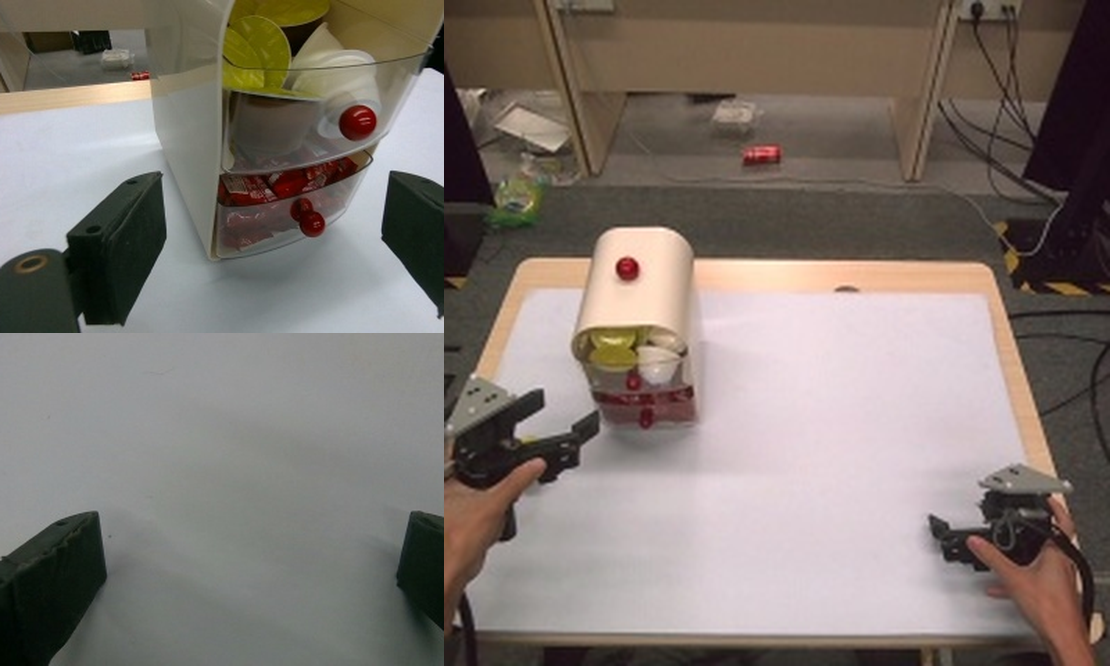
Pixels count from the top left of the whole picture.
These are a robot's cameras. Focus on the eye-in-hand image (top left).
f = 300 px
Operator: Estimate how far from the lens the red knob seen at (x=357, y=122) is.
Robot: around 13.9 centimeters
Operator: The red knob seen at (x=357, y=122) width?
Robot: around 1.7 centimeters
